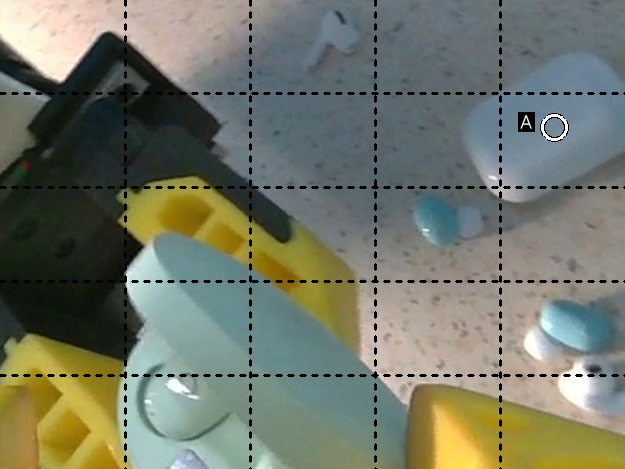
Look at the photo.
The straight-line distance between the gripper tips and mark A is 0.207 m.
